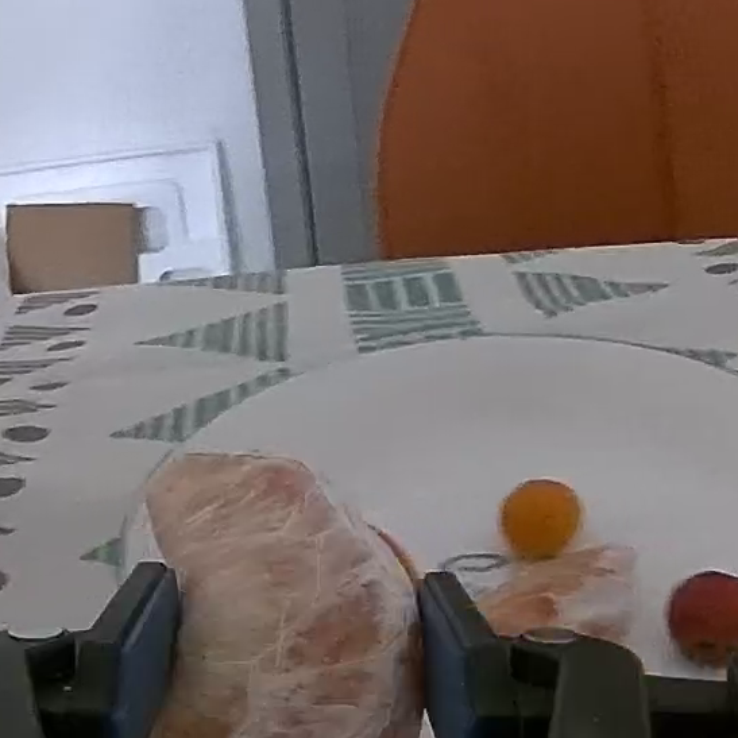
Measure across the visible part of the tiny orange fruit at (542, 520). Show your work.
True size ≈ 2.5 cm
Edges: (499, 520), (582, 520)
Size in the image = 582 − 499 = 83 px
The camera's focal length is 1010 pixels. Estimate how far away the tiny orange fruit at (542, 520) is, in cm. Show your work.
Distance = focal length × true size ÷ size in the image = 1010 × 2.5 ÷ 83 = 30.4 cm
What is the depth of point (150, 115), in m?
1.718
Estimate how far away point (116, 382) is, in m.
0.442
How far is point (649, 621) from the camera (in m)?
0.258
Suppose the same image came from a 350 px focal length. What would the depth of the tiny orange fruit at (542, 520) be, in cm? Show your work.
Distance = focal length × true size ÷ size in the image = 350 × 2.5 ÷ 83 = 10.5 cm
